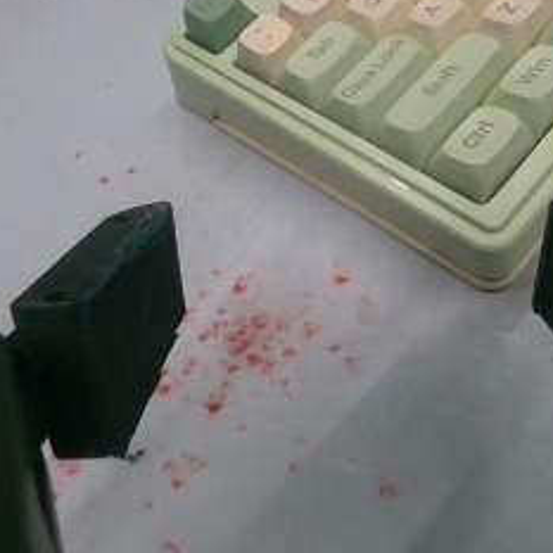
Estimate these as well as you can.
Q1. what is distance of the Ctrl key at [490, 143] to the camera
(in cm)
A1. 12.2

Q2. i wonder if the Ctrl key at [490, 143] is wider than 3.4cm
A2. no

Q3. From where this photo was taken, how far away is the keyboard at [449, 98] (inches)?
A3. 5.1

